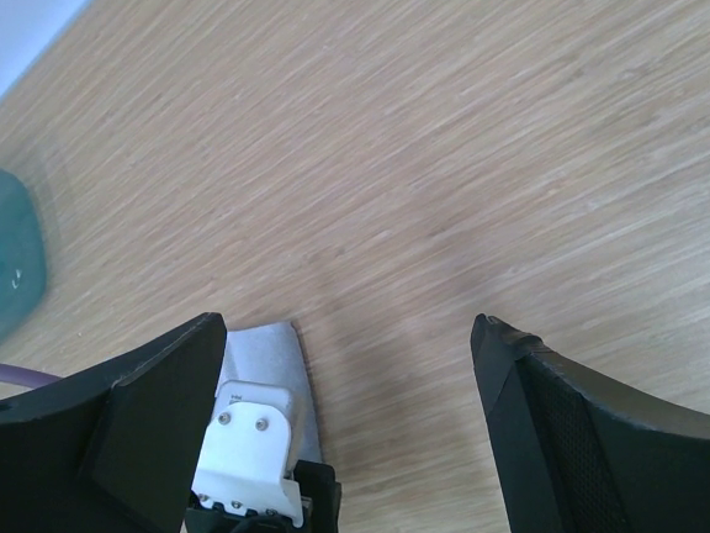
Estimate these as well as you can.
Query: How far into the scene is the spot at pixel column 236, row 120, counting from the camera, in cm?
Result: Maybe 46.4 centimeters.
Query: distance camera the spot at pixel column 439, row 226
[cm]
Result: It's roughly 35.9 centimeters from the lens.
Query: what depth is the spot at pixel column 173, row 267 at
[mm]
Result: Estimated at 488 millimeters.
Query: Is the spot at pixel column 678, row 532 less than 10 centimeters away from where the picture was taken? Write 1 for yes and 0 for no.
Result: 1
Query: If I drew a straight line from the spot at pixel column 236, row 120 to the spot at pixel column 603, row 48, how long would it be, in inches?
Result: I get 12.4 inches.
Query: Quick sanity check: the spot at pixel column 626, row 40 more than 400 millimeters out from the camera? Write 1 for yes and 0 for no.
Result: 0
